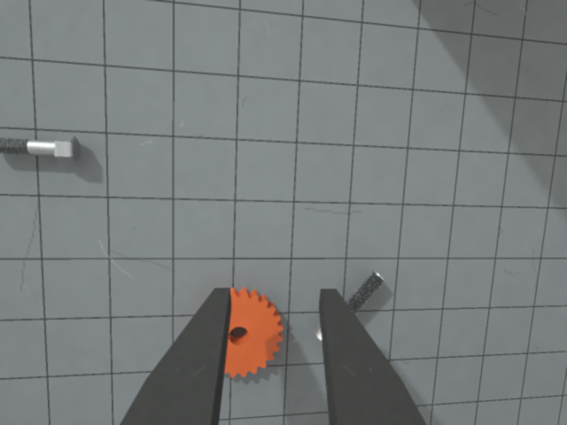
Checking: how far is the bolt at <358, 297> from the surface at <395, 243>?
~31 mm
Camera distance of the gear at <257, 333>?
~165 mm
Straight-line distance, the gear at <257, 333> to the surface at <525, 255>?
~138 mm
Give the range difference of the surface at <525, 255> relative to the surface at <53, 236>.
~37 mm
